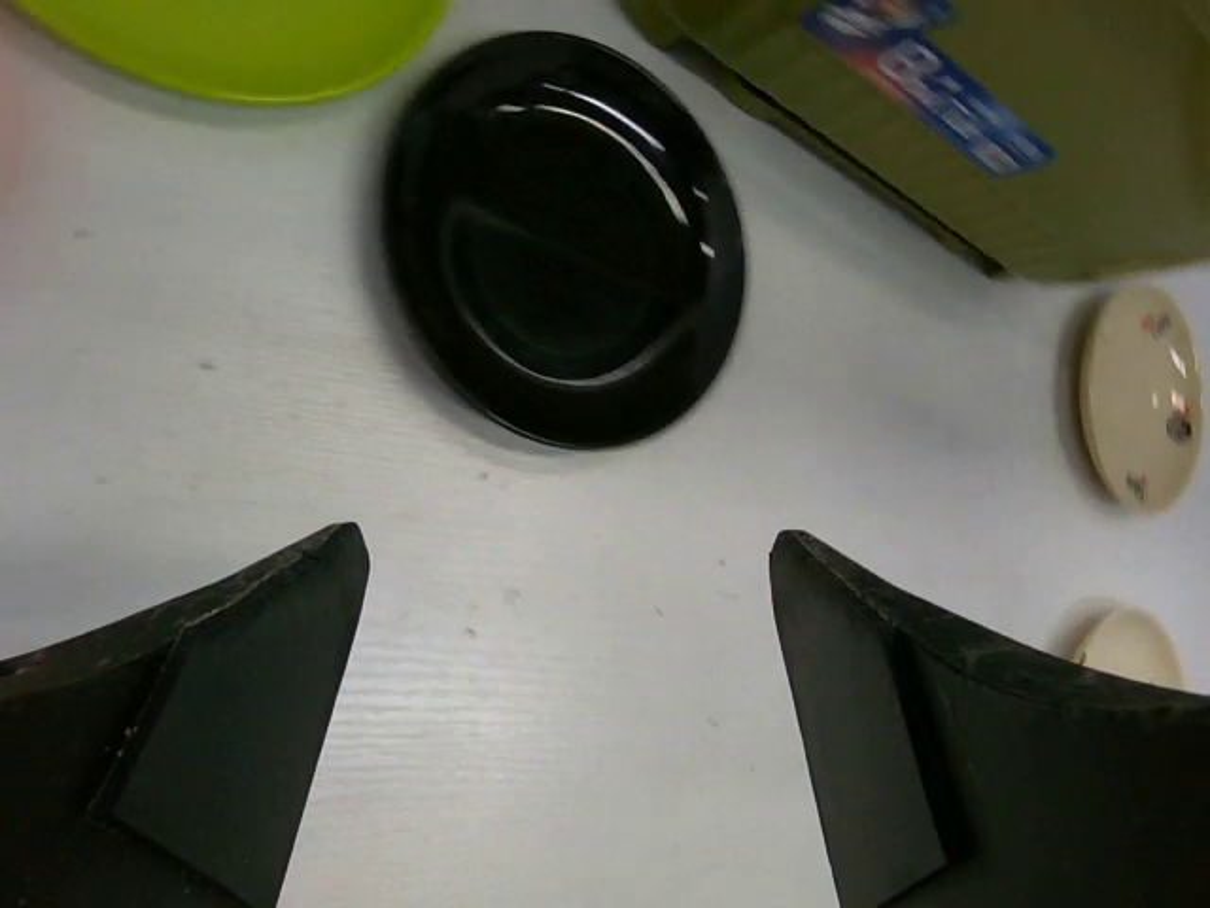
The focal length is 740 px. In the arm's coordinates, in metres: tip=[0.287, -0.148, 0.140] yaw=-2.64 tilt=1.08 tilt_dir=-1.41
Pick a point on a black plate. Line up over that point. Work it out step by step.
Black plate: at (564, 241)
Spot straight below the gripper: (393, 539)
Gap right in the image ~ 0.057 m
Gap up in the image ~ 0.111 m
Image right, in the arm's axes = (cos(yaw), sin(yaw)) = (cos(-2.64), sin(-2.64)) = (-0.877, -0.481)
Image up, in the arm's axes = (-sin(yaw), cos(yaw)) = (0.481, -0.877)
Move = gap right * image right + gap up * image up = 0.057 * (-0.877, -0.481) + 0.111 * (0.481, -0.877) = (0.003, -0.125) m
Goal = tip + move = (0.287, -0.148) + (0.003, -0.125) = (0.290, -0.273) m
Length of the move = sqrt(0.003**2 + (-0.125)**2) = 0.125 m
Lined up before the move (within 0.02 m)? 0.125 >= 0.02, so no
